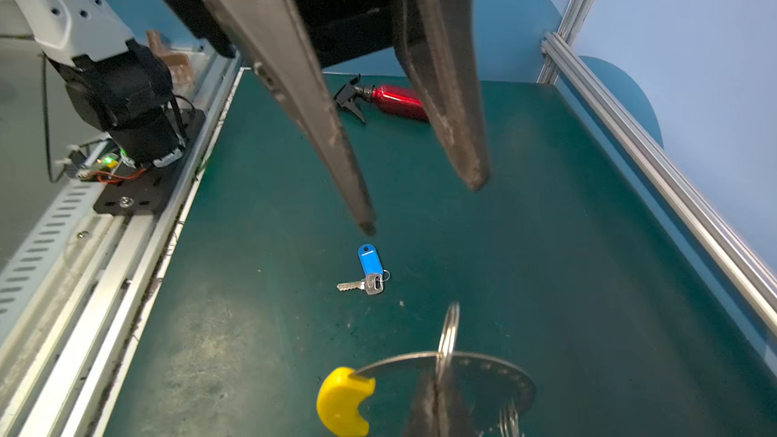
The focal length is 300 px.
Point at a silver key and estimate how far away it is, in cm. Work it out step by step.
Location: (370, 284)
Edge pixels: (338, 284), (383, 284)
Apparent span = 383 - 338 = 45 px
Actual span ≈ 5.3 cm
Distance = focal length · actual span / apparent span = 300 · 5.3 / 45 = 35.3 cm
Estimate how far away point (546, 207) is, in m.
0.50
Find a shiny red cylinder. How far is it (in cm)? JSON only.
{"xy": [397, 100], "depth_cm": 56.0}
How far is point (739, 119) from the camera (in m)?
0.43
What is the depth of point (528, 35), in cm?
72.0
